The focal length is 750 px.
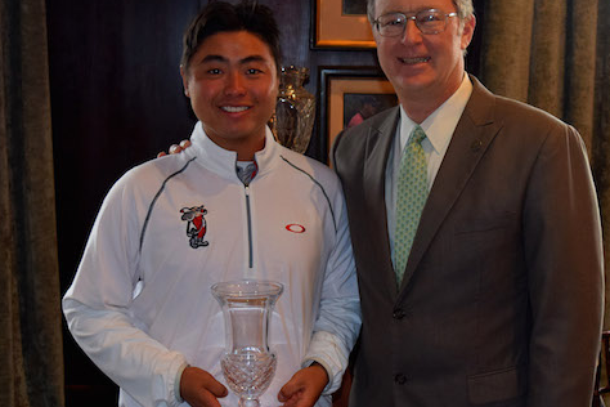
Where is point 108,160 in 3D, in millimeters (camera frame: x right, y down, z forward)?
(-751, -166, 2903)

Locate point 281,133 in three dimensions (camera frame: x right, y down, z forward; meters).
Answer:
(-0.08, -0.23, 2.48)

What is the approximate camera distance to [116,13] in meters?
2.84

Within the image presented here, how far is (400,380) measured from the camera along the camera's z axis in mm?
1576

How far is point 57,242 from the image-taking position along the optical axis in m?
2.87

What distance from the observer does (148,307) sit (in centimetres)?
156

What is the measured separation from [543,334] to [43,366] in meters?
2.00

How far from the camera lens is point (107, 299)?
5.00 feet

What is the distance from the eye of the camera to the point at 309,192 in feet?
5.48

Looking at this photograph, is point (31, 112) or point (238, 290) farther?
point (31, 112)

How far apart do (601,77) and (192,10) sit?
5.09 ft

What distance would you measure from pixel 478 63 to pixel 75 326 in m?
1.97

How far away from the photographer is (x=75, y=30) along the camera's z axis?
2847 millimetres

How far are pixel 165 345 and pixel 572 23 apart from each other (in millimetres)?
1957

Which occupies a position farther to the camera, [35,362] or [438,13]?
[35,362]

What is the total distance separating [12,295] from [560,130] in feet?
6.83

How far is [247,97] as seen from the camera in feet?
5.22

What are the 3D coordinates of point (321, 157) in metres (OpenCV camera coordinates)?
(0.06, -0.18, 2.88)

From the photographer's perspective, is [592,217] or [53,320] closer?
[592,217]

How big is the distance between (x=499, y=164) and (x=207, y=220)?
61 centimetres

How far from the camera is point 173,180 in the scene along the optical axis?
1597 millimetres
